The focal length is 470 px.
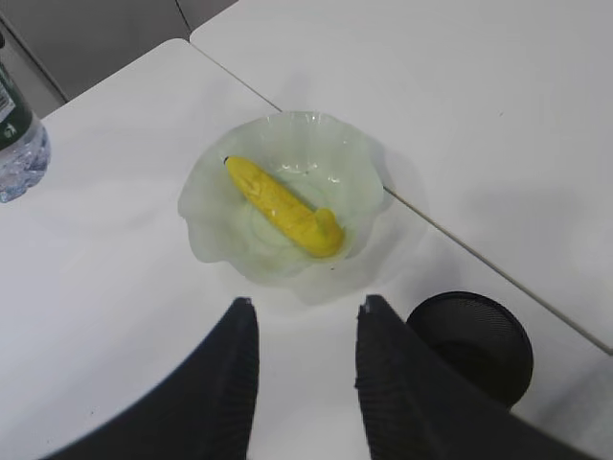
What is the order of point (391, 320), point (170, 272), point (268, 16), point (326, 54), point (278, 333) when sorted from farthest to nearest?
point (268, 16) > point (326, 54) > point (170, 272) > point (278, 333) > point (391, 320)

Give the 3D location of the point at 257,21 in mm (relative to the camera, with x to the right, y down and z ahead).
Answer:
(-82, -305, 761)

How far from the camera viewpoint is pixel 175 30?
1.307 metres

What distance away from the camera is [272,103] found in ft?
2.081

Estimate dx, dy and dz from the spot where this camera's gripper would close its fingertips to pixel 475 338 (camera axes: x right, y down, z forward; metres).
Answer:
(0.128, 0.071, 0.239)

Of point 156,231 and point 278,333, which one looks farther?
point 156,231

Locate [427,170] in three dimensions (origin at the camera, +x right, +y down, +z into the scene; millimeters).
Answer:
(130, -45, 513)

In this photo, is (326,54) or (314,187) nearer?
(314,187)

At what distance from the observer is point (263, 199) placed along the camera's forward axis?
48.7cm

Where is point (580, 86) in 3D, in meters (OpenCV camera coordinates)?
(0.308, -0.141, 0.536)

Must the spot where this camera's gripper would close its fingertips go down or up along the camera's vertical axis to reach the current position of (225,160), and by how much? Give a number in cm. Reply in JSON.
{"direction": "up", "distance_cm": 8.2}

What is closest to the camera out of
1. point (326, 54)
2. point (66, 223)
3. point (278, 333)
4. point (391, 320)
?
point (391, 320)

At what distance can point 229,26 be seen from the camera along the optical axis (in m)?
0.770

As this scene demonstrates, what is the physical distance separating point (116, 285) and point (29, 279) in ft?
0.373

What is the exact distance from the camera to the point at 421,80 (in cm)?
59.8

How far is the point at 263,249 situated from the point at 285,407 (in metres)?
0.155

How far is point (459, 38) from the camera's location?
63.1 centimetres

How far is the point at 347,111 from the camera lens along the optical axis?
59.5 centimetres

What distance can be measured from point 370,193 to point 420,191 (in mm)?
69

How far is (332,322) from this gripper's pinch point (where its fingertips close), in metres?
0.325

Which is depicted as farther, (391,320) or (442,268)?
(442,268)

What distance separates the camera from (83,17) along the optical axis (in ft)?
3.876

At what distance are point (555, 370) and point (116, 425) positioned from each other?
392 mm

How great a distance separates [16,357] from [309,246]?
0.322 meters

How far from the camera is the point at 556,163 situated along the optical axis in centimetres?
48.3

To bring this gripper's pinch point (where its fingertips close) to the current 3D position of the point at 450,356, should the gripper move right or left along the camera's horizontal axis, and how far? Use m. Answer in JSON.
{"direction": "right", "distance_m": 0.115}

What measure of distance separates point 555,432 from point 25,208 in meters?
0.624
